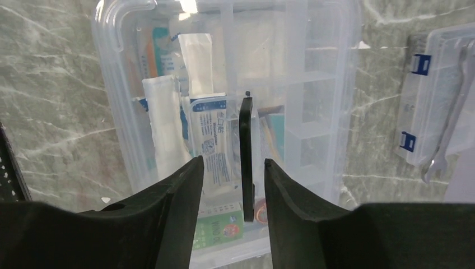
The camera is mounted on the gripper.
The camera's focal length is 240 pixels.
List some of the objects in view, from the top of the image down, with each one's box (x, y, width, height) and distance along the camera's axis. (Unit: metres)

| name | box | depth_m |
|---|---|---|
| clear plastic storage box | [92, 0, 269, 268] | 0.168 |
| clear plastic storage box | [395, 23, 80, 143] | 0.328 |
| black handle | [239, 91, 16, 131] | 0.146 |
| green card box | [193, 203, 51, 46] | 0.205 |

